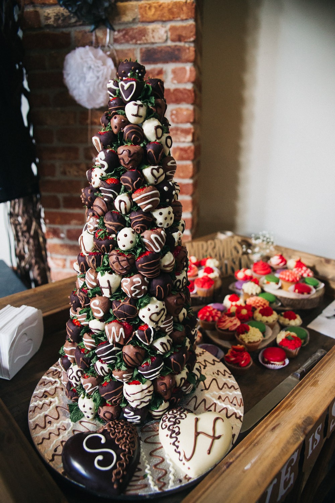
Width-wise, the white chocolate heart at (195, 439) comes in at 10 cm.
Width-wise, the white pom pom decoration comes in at 17 cm.
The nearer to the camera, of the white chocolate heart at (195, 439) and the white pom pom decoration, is the white chocolate heart.
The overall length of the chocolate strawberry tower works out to 57 cm.
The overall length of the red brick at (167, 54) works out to 18 cm.
